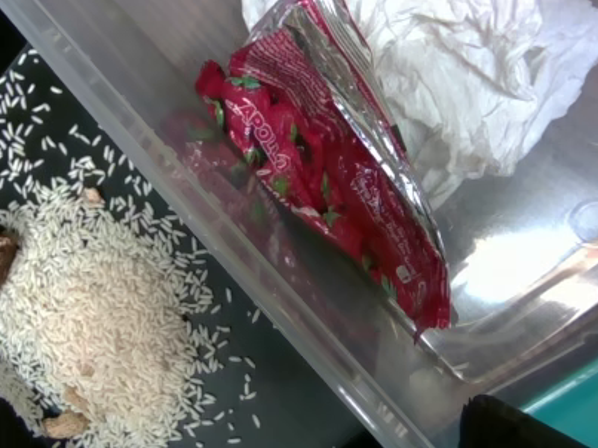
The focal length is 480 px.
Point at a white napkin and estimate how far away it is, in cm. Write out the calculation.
Location: (487, 45)
Endpoints: (384, 93), (596, 7)
Span in the image = √((596 - 384)² + (93 - 7)²) = 229 px
Real span ≈ 7.6 cm
Depth = focal length × real span / span in the image = 480 × 7.6 / 229 = 15.9 cm
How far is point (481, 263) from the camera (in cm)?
19.6
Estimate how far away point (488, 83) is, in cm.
16.7
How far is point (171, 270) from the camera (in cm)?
23.3
